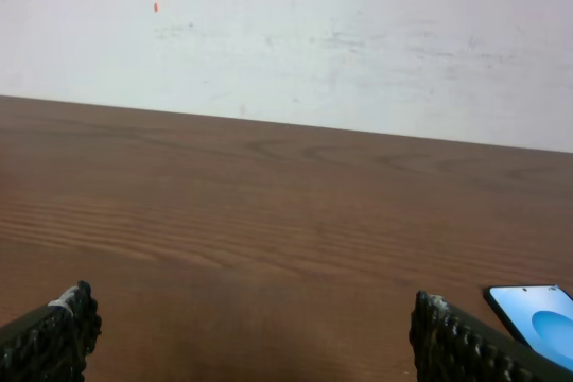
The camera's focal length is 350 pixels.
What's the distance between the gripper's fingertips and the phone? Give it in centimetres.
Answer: 31.8 centimeters
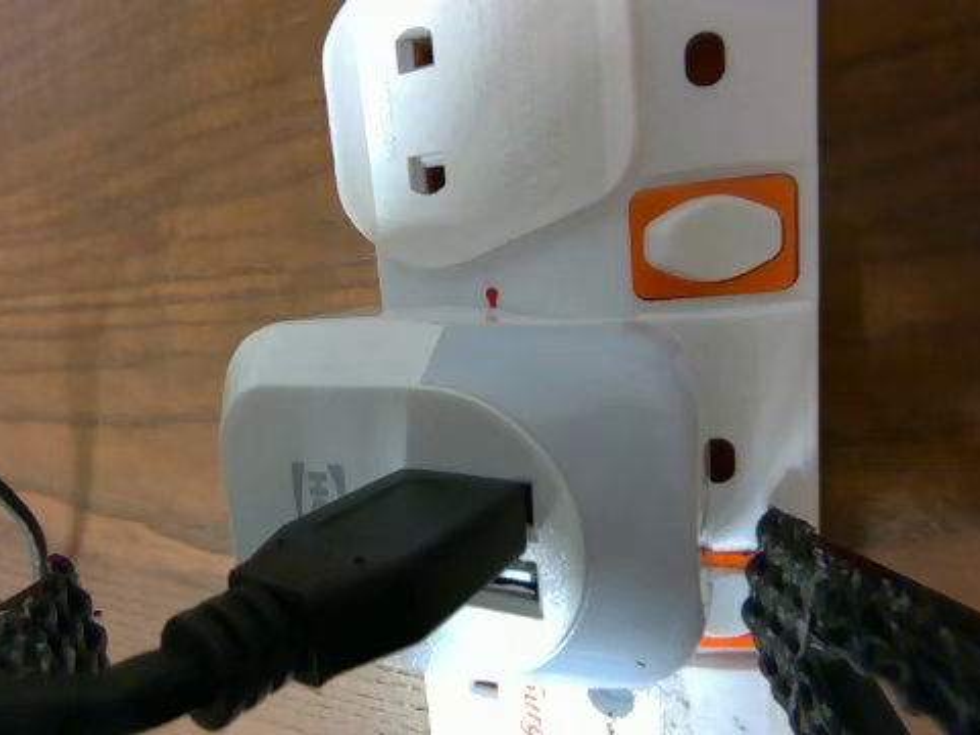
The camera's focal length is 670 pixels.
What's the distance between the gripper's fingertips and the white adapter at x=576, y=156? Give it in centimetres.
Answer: 6.8 centimeters
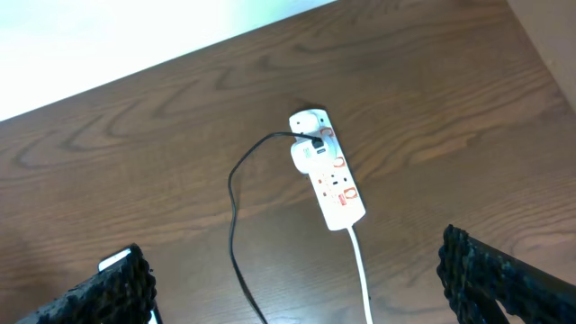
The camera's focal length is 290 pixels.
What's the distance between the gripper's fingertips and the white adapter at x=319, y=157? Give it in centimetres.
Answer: 36.3 centimeters
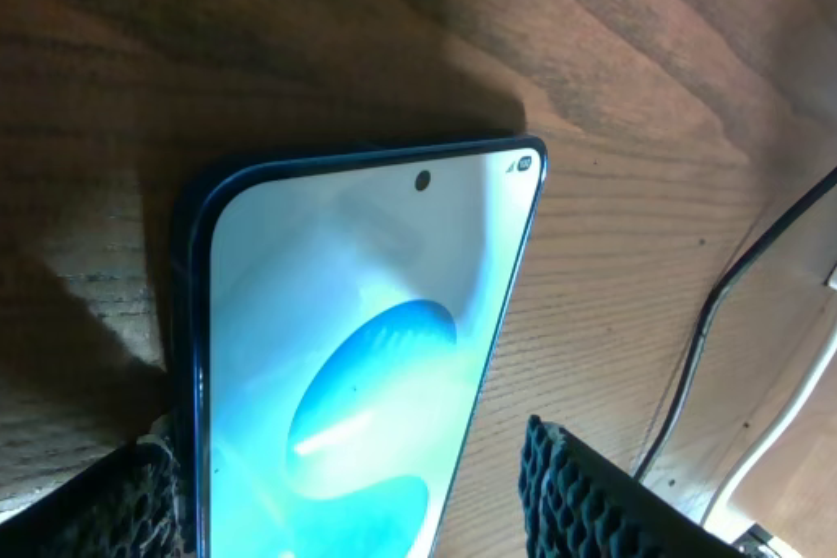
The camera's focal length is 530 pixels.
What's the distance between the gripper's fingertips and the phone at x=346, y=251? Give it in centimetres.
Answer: 3.7 centimeters
